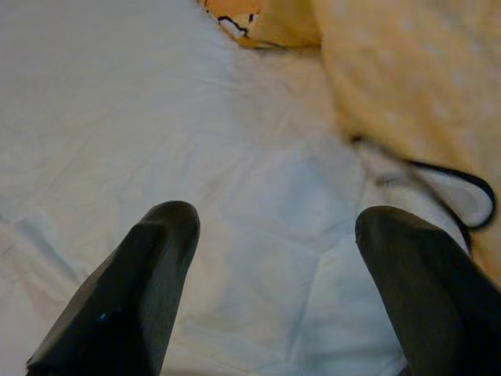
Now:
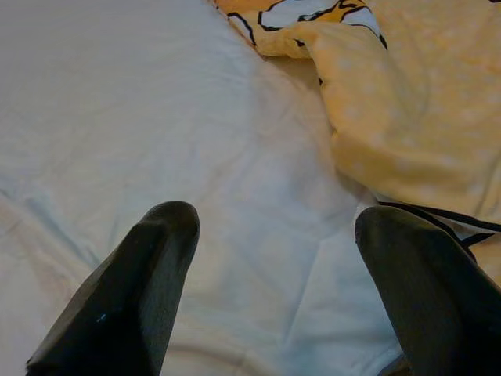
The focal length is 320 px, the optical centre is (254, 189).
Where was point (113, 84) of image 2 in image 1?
[104, 95]
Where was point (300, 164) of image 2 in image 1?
[298, 173]
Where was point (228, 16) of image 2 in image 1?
[218, 19]
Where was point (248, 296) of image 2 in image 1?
[248, 315]
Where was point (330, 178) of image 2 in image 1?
[329, 187]
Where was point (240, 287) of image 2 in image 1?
[240, 306]
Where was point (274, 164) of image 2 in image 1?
[270, 175]
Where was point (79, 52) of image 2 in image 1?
[69, 62]
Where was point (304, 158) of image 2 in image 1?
[302, 167]
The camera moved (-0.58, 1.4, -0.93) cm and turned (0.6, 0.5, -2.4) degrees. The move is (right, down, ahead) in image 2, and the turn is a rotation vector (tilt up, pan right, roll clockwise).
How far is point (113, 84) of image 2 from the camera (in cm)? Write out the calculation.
Same point in image 1: (104, 95)
Lens distortion: small
Corrected for the turn = (104, 95) rotated by (-0.6, -0.5, 2.4) degrees = (105, 92)
Disparity in x = 105 − 113 = -8 px, too small to triangulate
Depth ≈ 44.9 cm
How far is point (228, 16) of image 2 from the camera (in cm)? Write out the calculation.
Same point in image 1: (218, 19)
Lens distortion: small
Corrected for the turn = (218, 19) rotated by (-0.6, -0.5, 2.4) degrees = (222, 22)
Disparity in x = 222 − 228 = -6 px, too small to triangulate
Depth ≈ 48.6 cm
